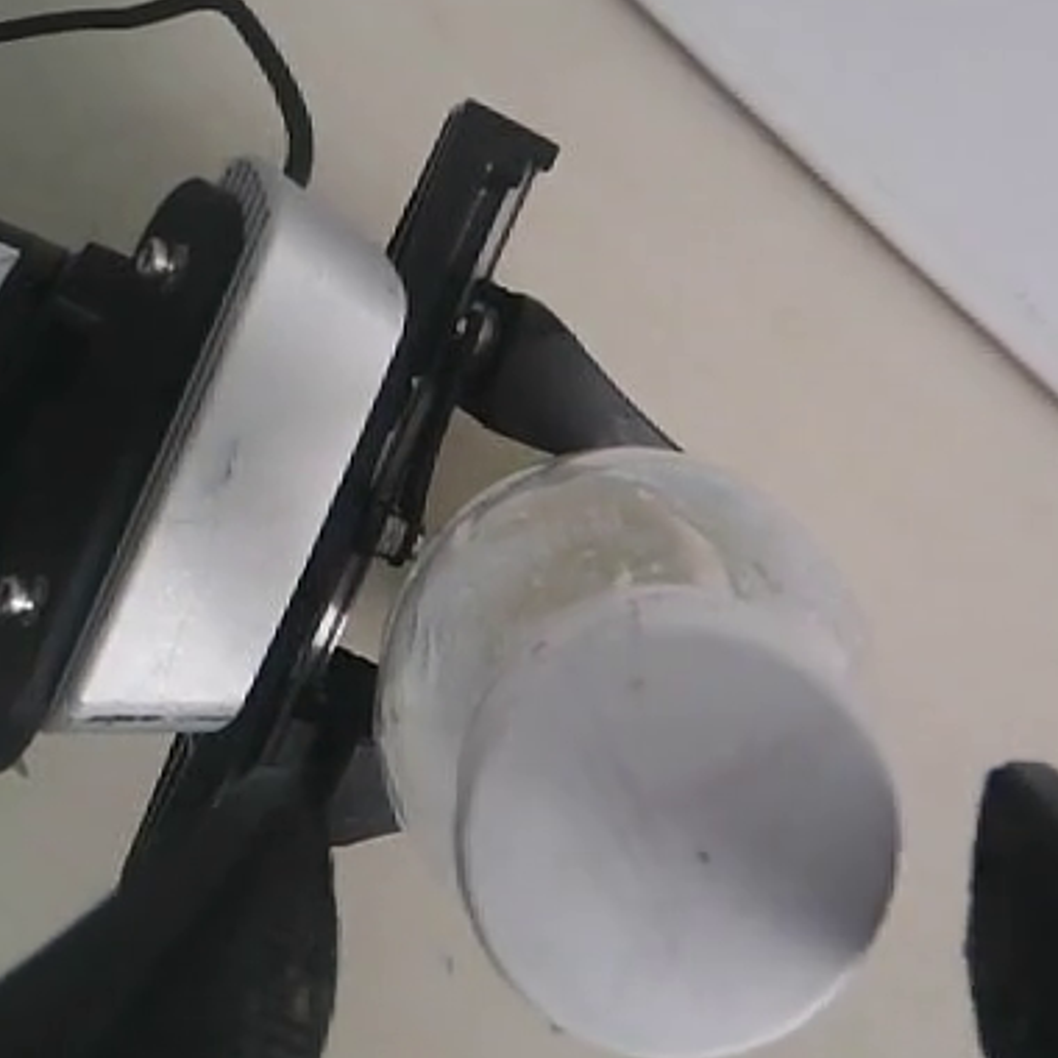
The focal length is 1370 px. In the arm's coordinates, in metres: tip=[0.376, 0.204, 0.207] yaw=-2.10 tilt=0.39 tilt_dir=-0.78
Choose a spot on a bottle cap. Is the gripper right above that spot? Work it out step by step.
Bottle cap: pixel (675, 833)
Going straight down, the gripper lands at: (652, 858)
Gap right in the image ≈ 0.003 m
Gap up in the image ≈ 0.002 m
Image right, in the arm's axes = (cos(yaw), sin(yaw)) = (cos(-2.10), sin(-2.10)) = (-0.505, -0.863)
Image up, in the arm's axes = (-sin(yaw), cos(yaw)) = (0.863, -0.505)
Move = gap right × image right + gap up × image up = 0.003 × (-0.505, -0.863) + 0.002 × (0.863, -0.505) = (0.000, -0.004) m
New position = tip + move = (0.376, 0.204) + (0.000, -0.004) = (0.376, 0.200) m
Length of the move = √(0.000² + (-0.004)²) = 0.004 m
Lined up (within 0.02 m)? 0.004 < 0.02, so yes
